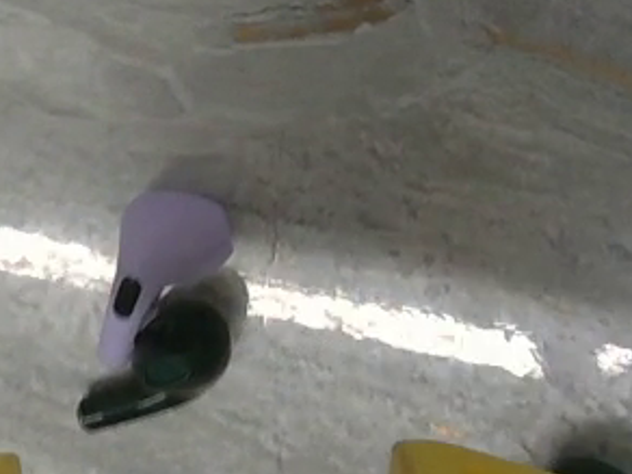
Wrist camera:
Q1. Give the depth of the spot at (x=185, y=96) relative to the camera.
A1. The range from the camera to the spot at (x=185, y=96) is 12.0cm.

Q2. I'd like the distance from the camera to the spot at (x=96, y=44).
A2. The image puts the spot at (x=96, y=44) at a depth of 11.9cm.

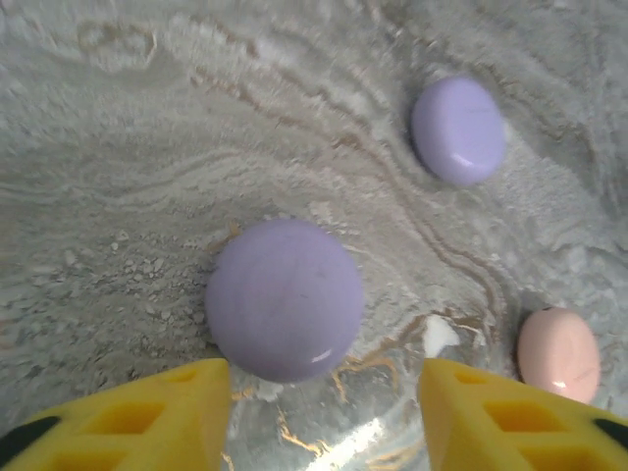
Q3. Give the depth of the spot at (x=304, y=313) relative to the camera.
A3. The range from the camera to the spot at (x=304, y=313) is 11.2cm.

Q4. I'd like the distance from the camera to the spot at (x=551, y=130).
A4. The image puts the spot at (x=551, y=130) at a depth of 24.5cm.

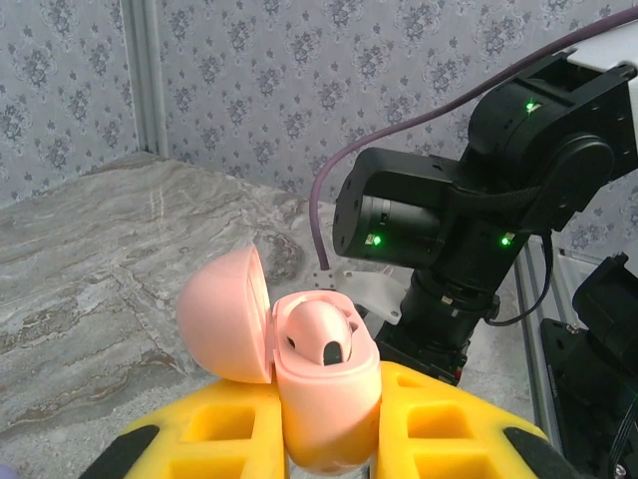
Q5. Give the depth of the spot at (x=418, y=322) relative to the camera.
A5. The range from the camera to the spot at (x=418, y=322) is 26.7cm.

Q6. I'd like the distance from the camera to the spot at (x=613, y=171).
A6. The image puts the spot at (x=613, y=171) at a depth of 20.2cm.

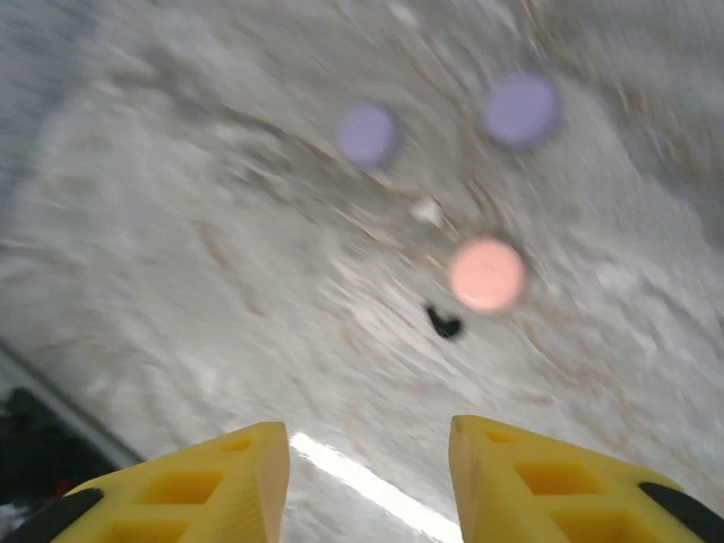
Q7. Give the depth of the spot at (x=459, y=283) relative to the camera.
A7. The range from the camera to the spot at (x=459, y=283) is 29.3cm.

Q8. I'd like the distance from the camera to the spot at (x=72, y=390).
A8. The image puts the spot at (x=72, y=390) at a depth of 45.3cm.

